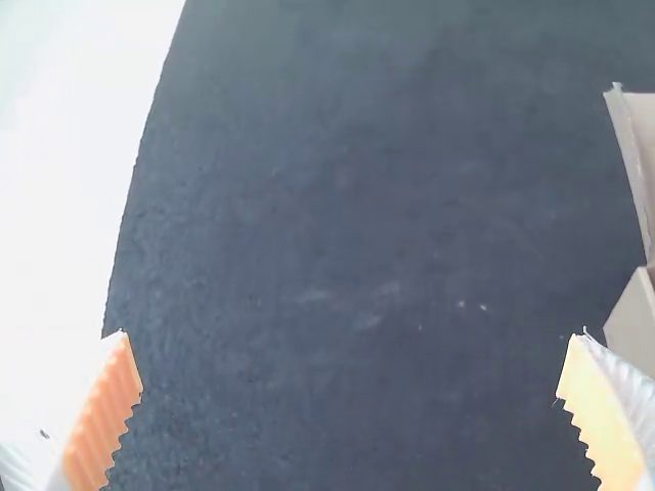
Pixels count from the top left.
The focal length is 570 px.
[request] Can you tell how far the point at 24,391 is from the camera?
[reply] It's 0.407 m away.
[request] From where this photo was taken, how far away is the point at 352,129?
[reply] I'd say 0.519 m.
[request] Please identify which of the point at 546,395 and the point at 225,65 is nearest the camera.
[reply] Going with the point at 546,395.
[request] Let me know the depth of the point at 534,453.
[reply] Roughly 0.338 m from the viewpoint.
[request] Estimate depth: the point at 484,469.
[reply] Its depth is about 0.337 m.
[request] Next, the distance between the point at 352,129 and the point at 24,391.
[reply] Estimated: 0.394 m.
